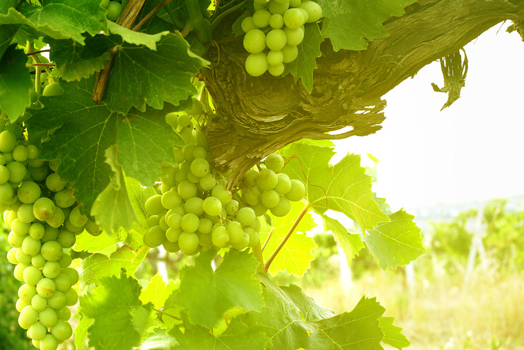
The camera sees the bunch of grapes at pixel (31, 227) at a depth of 47.3 centimeters.
Lengthwise, the bunch of grapes at pixel (31, 227) comes in at around 17.9 centimeters.
Along the camera's viewing axis, the vine stem at pixel (286, 236) is 60.6 centimeters out.
